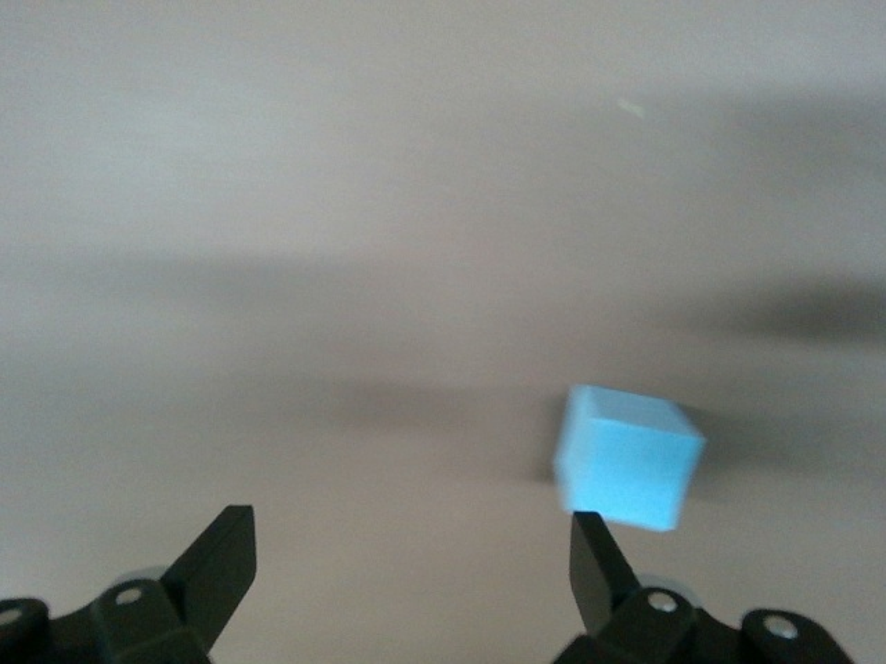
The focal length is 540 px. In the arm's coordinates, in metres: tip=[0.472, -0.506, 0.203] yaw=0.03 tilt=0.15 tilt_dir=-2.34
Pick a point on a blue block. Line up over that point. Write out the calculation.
Blue block: pixel (626, 457)
Where the gripper would land: (464, 373)
Error right in the picture ~ 0.092 m
Error up in the picture ~ -0.028 m
Picture right, in the arm's axes = (cos(yaw), sin(yaw)) = (cos(0.03), sin(0.03)) = (1.000, 0.030)
Picture up, in the arm's axes = (-sin(yaw), cos(yaw)) = (-0.030, 1.000)
Move = error right * picture right + error up * picture up = 0.092 * (1.000, 0.030) + (-0.028) * (-0.030, 1.000) = (0.093, -0.025) m
Goal = tip + move = (0.472, -0.506) + (0.093, -0.025) = (0.565, -0.531) m
Length of the move = sqrt(0.093**2 + (-0.025)**2) = 0.096 m
Lined up already (within 0.02 m)? 0.096 >= 0.02, so no
